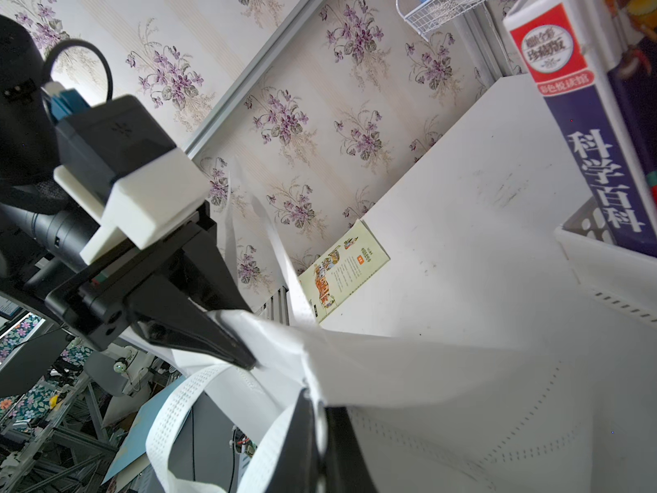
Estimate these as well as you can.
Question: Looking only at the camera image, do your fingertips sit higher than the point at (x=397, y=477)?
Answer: yes

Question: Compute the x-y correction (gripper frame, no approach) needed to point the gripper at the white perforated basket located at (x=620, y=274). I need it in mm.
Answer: right 231 mm, down 25 mm

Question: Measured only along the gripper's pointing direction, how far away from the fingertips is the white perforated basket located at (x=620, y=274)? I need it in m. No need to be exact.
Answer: 0.12 m

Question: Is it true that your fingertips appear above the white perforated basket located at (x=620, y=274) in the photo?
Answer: no

